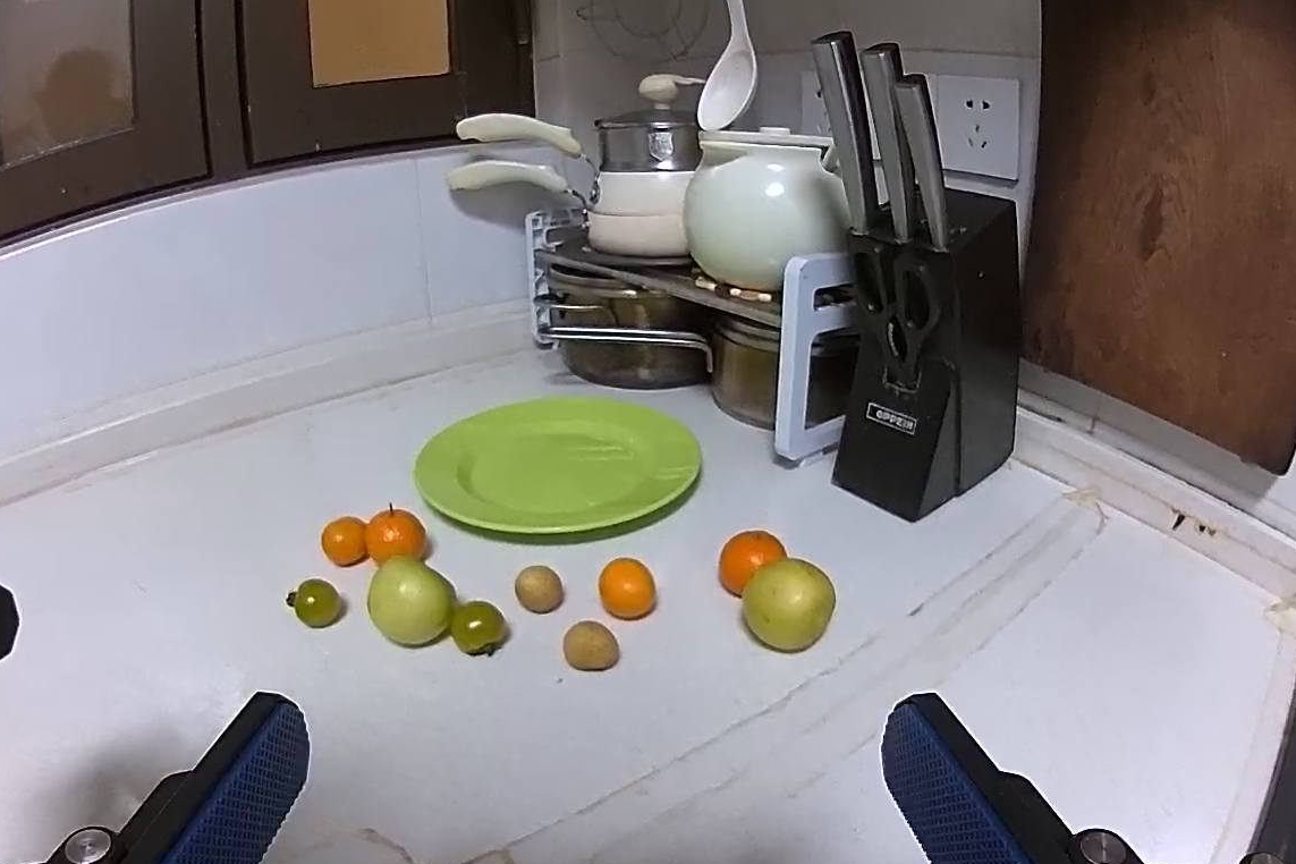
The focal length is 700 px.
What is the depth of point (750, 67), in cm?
55.2
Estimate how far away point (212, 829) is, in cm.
7.4
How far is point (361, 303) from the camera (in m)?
0.710
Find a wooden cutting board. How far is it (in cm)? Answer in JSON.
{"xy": [1162, 248], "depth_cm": 36.4}
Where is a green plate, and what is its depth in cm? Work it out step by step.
Pixel: (532, 468)
Edges: (414, 471), (700, 461)
Size in pixels = √((700 - 414)² + (471 - 461)²) = 286 px
Real size ≈ 21.8 cm
Depth = focal length × real size / size in pixels = 700 × 21.8 / 286 = 53.4 cm
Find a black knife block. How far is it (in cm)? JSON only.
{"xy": [916, 448], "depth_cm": 45.3}
